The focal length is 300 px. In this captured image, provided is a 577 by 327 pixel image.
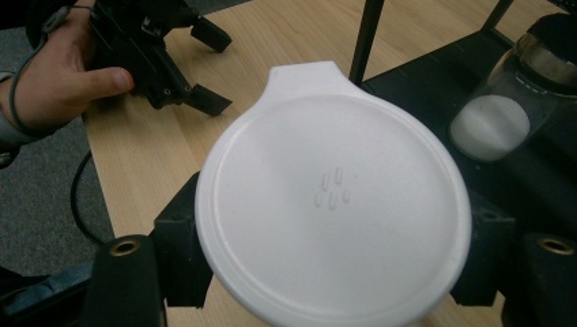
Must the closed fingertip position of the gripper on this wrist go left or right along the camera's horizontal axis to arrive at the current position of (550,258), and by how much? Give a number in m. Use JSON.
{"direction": "right", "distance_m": 0.045}

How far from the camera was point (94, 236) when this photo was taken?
0.828m

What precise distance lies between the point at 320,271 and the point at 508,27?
0.471m

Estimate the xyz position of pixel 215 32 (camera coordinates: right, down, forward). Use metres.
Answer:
(-0.080, -0.145, 0.325)

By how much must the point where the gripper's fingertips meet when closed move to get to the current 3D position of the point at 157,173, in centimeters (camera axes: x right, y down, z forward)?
(-12.7, 0.3, 15.4)

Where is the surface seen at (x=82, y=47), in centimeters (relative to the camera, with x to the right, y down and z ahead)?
(-17.8, -10.1, 25.4)

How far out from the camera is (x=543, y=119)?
0.687ft

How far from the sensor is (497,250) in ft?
0.226

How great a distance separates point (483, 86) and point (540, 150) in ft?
0.328

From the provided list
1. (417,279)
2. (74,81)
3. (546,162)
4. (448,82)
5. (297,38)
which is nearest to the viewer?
(417,279)

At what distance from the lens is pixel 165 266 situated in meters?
0.073

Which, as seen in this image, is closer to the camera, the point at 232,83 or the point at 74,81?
the point at 74,81

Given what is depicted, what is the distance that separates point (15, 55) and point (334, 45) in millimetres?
1425

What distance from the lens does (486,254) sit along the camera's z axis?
69 mm

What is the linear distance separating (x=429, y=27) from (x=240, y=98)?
0.261 meters

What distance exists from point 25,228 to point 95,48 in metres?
0.868

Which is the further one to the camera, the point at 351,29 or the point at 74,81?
the point at 351,29

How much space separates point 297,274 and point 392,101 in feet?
0.906

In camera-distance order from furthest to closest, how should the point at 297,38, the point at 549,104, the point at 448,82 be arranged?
the point at 297,38
the point at 448,82
the point at 549,104

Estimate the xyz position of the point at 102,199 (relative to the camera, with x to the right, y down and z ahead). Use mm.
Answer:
(-555, 109, 882)

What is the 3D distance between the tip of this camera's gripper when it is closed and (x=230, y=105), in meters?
0.217

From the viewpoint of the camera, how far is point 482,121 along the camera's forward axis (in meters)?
0.233

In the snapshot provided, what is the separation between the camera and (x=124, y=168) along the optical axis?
268 mm

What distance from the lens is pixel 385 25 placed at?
377mm

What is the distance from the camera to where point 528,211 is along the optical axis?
237 millimetres

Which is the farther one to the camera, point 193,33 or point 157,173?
point 193,33

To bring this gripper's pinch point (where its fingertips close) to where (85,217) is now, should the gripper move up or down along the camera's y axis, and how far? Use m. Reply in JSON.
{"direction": "down", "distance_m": 0.150}
